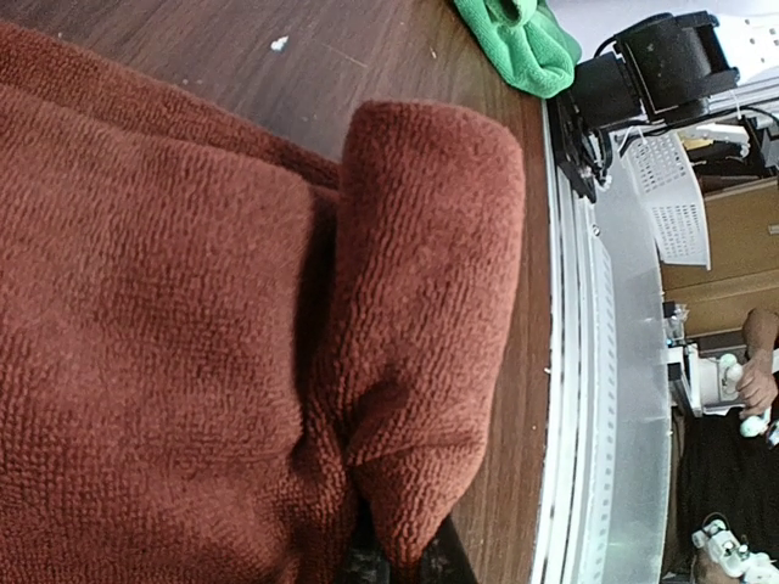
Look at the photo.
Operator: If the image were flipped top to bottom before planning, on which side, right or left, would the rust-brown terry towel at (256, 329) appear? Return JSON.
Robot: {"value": "left"}
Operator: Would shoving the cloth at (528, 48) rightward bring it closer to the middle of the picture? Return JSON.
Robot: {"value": "no"}
